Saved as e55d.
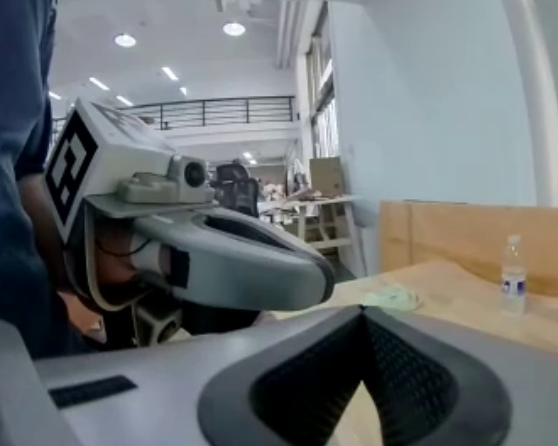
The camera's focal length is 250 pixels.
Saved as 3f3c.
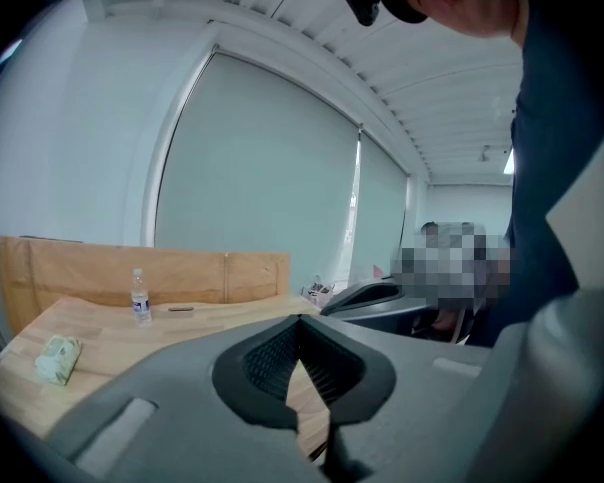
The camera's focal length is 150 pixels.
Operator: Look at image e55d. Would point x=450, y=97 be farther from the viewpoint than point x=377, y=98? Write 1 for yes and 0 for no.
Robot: 0
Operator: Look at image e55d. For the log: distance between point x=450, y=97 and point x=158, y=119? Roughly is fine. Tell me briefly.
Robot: Around 689 cm, point to point.
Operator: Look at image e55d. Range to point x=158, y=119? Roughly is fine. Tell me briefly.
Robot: Depth: 628 cm.
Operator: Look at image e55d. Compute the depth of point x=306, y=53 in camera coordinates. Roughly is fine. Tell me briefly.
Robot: Somewhere near 535 cm.
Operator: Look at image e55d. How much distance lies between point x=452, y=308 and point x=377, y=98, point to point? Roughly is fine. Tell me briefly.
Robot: Around 168 cm.
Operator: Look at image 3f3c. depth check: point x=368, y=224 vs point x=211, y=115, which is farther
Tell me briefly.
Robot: It would be point x=368, y=224.
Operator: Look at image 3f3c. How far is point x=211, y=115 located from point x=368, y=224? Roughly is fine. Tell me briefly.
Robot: Somewhere around 209 cm.
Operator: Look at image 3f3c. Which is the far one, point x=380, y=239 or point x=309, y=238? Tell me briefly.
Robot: My answer is point x=380, y=239.
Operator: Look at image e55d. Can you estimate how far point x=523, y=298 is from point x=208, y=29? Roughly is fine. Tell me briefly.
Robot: Close to 680 cm.
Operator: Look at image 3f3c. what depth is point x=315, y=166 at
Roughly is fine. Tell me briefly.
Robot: That's 137 cm.
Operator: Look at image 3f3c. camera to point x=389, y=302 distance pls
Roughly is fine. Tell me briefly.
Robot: Close to 11 cm.
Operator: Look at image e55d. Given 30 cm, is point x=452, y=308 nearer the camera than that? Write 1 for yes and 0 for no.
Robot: 0
